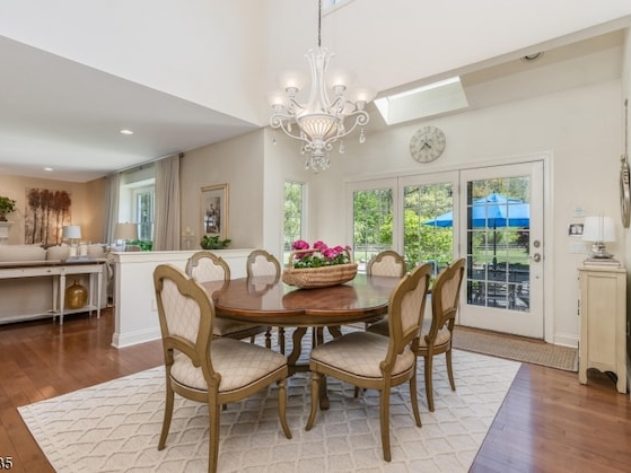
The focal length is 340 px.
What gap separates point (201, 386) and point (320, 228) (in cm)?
401

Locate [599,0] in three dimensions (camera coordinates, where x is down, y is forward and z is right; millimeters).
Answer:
(-1672, 2395, 2014)

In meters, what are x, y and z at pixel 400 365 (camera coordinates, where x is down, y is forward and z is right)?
(0.70, 1.83, 0.46)

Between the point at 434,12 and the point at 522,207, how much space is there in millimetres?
2249

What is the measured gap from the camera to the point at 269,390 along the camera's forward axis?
249 centimetres

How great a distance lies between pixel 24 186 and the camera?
7.85m

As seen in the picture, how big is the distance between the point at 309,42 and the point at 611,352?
4.15 m

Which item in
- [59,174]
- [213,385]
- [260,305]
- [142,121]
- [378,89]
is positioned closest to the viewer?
[213,385]

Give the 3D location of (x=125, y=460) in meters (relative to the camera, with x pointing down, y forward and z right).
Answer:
(1.14, 1.70, -0.97)

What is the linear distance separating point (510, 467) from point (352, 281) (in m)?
1.51

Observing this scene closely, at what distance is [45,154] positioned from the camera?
232 inches

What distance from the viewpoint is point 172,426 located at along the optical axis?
2.01 meters

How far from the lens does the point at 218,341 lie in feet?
6.72

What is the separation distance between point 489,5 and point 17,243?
389 inches

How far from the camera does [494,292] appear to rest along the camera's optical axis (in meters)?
3.99

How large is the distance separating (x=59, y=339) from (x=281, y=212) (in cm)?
297

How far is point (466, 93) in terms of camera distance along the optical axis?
12.9 ft

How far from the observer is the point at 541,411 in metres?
2.21

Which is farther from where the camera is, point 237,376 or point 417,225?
point 417,225

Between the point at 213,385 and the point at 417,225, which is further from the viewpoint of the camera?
the point at 417,225

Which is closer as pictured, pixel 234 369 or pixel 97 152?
pixel 234 369

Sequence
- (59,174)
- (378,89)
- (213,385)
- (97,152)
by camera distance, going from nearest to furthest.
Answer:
(213,385) → (378,89) → (97,152) → (59,174)

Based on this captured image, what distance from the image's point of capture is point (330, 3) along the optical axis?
3980mm
